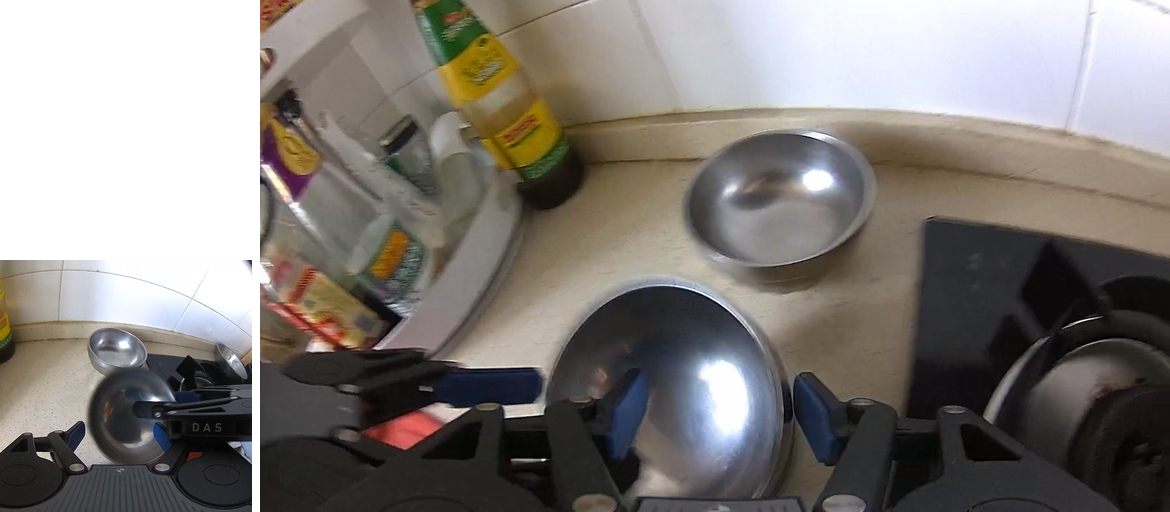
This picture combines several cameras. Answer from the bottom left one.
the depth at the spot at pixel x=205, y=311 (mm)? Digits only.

336

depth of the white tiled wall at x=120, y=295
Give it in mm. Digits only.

257

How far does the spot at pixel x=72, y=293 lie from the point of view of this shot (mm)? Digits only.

223

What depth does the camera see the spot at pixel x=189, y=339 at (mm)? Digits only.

416

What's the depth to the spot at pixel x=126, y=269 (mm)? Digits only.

209

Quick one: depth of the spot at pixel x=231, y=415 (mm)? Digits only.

62

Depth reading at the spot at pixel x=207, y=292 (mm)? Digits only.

277

